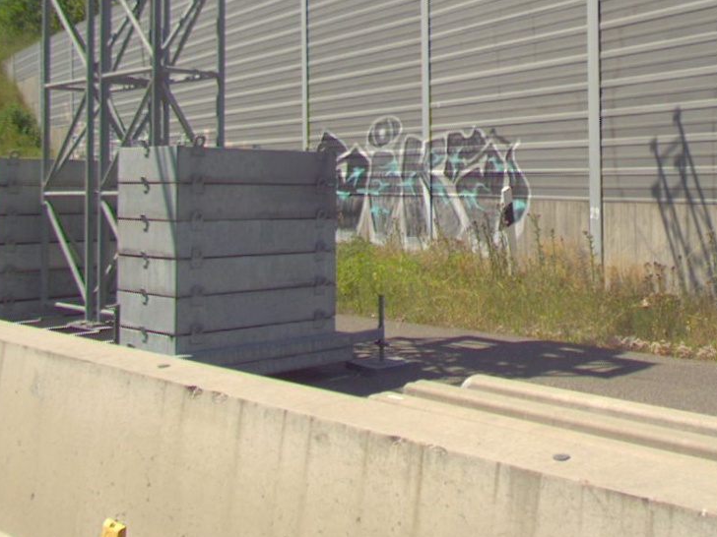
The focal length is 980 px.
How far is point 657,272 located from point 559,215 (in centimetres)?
222

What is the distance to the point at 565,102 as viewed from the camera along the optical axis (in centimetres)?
1155

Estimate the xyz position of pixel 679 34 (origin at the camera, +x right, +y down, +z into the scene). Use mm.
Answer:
(3340, -2359, 9781)

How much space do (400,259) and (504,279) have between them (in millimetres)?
2941

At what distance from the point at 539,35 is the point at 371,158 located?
4.78m

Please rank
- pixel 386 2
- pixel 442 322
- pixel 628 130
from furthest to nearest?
pixel 386 2 → pixel 628 130 → pixel 442 322

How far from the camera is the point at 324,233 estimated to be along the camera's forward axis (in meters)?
7.16

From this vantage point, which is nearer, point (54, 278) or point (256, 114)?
point (54, 278)

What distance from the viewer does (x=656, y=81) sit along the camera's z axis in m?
10.1

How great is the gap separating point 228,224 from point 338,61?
10833 millimetres

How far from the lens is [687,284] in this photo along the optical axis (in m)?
9.19

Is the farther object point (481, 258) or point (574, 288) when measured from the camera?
point (481, 258)

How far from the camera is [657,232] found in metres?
10.3

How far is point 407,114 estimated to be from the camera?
1510cm

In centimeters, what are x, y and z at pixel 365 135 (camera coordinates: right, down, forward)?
(14, -213, 1620)

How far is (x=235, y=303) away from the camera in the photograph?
21.9ft

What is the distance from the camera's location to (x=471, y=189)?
13.7 metres

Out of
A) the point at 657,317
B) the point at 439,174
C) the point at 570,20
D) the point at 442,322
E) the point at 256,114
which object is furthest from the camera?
the point at 256,114

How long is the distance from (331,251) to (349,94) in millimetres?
9887

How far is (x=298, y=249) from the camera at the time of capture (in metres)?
6.99

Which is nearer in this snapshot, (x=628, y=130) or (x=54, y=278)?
(x=54, y=278)

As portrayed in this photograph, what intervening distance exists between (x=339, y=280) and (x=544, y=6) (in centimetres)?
605

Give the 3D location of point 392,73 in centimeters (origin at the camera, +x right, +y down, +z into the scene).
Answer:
(54, -301, 1541)
